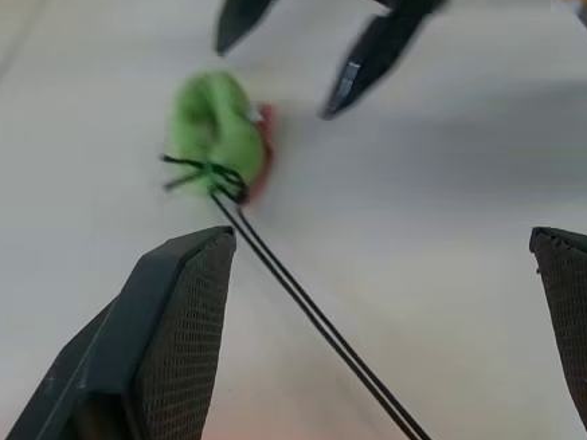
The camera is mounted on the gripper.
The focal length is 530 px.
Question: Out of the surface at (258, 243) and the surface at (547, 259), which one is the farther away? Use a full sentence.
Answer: Comparing the surface at (258, 243) with the surface at (547, 259), the object at greater depth is the surface at (258, 243).

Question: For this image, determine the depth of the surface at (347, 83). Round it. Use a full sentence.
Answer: From the viewpoint of this photo, the surface at (347, 83) is 25 cm away.

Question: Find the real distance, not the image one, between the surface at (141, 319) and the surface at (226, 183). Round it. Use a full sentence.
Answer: In the real scene, the surface at (141, 319) and the surface at (226, 183) are separated by 19 cm, point to point.

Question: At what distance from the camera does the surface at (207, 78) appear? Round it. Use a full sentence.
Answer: The surface at (207, 78) lies at roughly 26 cm from the camera.

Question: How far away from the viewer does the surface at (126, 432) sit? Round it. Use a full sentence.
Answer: The distance between the lens and the surface at (126, 432) is 6 cm.

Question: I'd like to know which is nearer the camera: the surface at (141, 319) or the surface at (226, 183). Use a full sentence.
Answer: Comparing the surface at (141, 319) with the surface at (226, 183), the nearer to the camera is the surface at (141, 319).

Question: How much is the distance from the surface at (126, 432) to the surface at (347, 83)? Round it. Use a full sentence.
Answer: The estimated distance from the surface at (347, 83) to the surface at (126, 432) is 21 cm.

